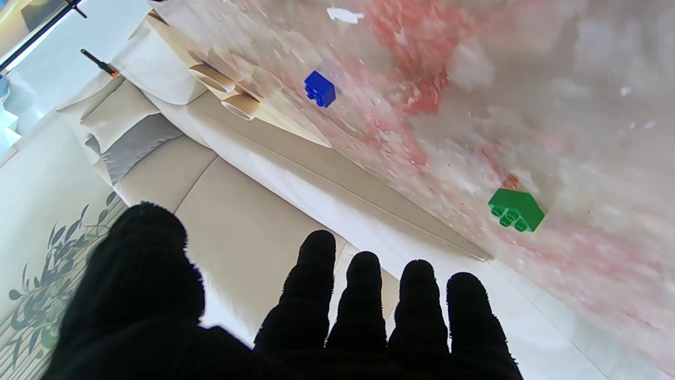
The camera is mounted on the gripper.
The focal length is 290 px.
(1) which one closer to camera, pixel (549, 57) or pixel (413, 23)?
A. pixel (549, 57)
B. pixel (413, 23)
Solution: A
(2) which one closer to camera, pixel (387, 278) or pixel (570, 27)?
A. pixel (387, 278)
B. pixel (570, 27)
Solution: B
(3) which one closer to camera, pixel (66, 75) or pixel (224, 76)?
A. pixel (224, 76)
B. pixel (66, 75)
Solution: A
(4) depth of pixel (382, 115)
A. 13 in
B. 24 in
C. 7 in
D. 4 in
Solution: A
